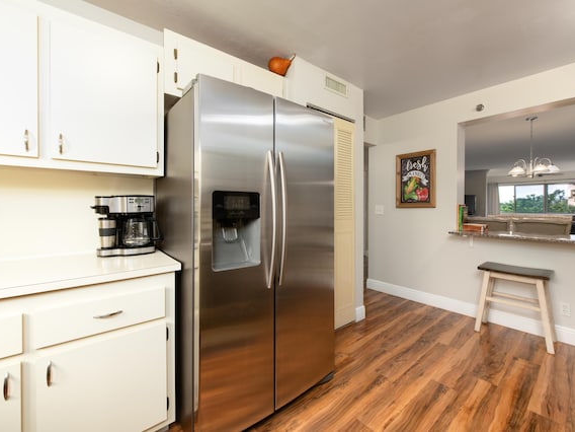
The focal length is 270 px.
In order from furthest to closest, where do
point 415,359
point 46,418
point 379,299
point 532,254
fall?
point 379,299
point 532,254
point 415,359
point 46,418

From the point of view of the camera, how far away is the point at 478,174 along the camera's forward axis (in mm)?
9433

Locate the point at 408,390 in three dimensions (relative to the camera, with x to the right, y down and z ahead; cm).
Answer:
(81, 116, 175)

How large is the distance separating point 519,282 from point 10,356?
11.7ft

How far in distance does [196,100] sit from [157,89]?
60 cm

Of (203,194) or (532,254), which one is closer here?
(203,194)

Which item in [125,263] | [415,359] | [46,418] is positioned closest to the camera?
[46,418]

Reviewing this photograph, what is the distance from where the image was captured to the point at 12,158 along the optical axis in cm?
128

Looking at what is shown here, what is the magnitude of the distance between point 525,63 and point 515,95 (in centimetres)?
37

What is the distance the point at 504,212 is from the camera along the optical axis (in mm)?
9951

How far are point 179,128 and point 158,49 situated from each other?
2.02 feet

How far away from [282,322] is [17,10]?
6.57ft

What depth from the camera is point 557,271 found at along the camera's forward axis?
242 cm

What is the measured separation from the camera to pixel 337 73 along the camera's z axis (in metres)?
2.56

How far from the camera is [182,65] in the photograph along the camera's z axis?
176 centimetres

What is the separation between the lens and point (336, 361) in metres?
2.11

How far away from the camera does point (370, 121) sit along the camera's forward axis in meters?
3.71

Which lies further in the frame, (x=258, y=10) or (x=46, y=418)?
(x=258, y=10)

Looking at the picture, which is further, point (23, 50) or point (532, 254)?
point (532, 254)

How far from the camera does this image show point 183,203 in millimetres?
1391

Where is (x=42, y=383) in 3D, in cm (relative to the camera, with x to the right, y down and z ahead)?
(-98, 67, 109)

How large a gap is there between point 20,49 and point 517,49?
324 cm

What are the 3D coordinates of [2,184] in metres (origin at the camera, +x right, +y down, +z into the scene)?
(-1.56, -0.17, 1.51)
